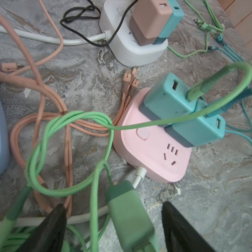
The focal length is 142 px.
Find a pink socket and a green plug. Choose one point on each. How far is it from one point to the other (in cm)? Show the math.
Pink socket: pixel (156, 157), depth ≈ 16.2 cm
Green plug: pixel (129, 215), depth ≈ 10.7 cm
Offset across the image ≈ 4.8 cm
Depth offset = 16.2 − 10.7 = 5.5 cm
Straight-line distance = √(offset across the image² + depth offset²) = √(4.8² + 5.5²) = 7.3 cm
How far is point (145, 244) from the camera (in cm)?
9.5
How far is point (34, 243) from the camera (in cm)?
6.3
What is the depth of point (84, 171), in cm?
15.9
